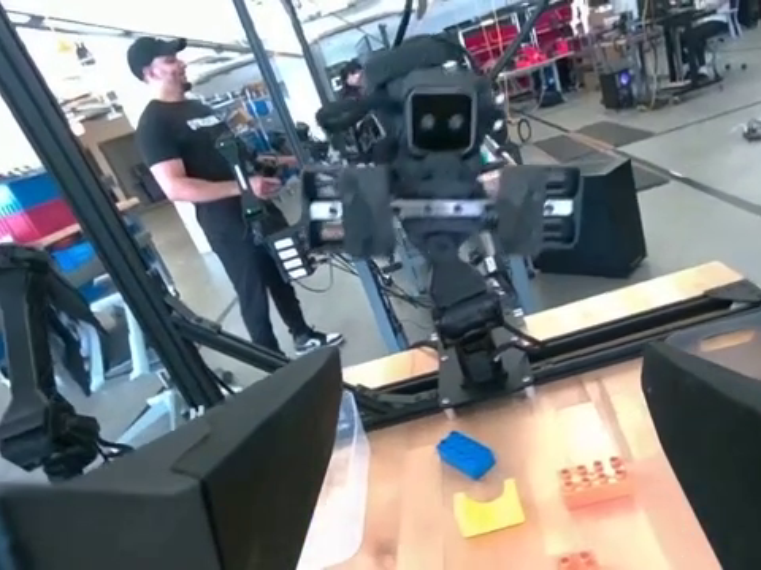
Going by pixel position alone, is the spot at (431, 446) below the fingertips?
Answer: yes
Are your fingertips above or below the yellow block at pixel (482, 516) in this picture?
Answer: above
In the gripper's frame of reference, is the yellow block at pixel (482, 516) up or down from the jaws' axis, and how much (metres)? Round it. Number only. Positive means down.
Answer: 0.34
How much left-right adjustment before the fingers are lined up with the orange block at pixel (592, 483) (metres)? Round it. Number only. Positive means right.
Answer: 0.12
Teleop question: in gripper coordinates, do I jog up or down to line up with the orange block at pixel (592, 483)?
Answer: down
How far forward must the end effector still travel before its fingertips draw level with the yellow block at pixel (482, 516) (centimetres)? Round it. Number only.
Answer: 29
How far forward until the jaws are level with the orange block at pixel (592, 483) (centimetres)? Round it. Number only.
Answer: 29
